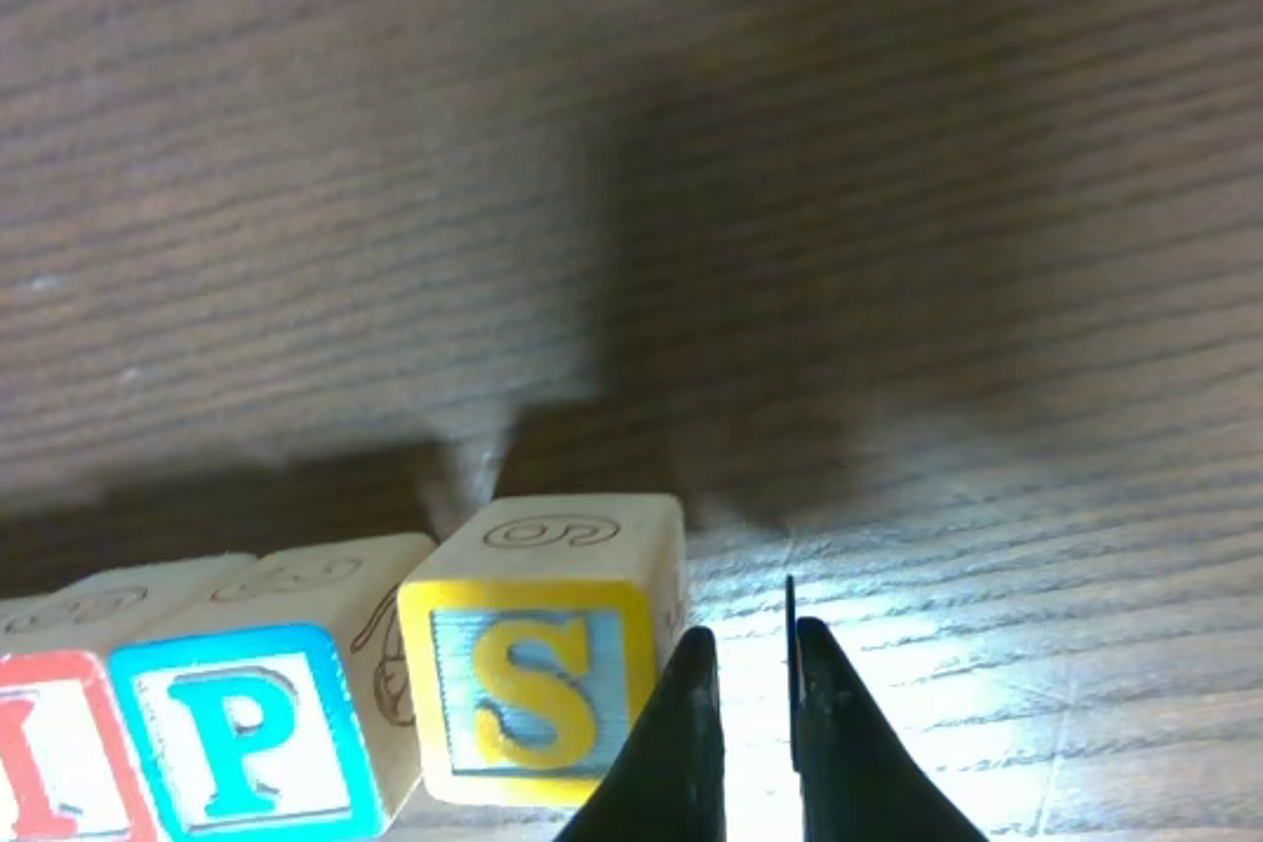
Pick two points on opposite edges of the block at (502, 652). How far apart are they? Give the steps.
Physical span ≈ 3.1 cm
Edges: (407, 655), (668, 647)
Apparent span = √((668 − 407)² + (655 − 647)²) = 261 px
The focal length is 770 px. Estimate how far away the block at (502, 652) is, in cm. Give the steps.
Distance = focal length × physical span ÷ apparent span = 770 × 3.1 ÷ 261 = 9.1 cm
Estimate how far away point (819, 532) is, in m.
0.115
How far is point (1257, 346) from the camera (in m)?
0.107
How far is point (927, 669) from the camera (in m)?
0.119
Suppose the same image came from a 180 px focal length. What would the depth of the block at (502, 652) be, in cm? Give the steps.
Distance = focal length × physical span ÷ apparent span = 180 × 3.1 ÷ 261 = 2.1 cm
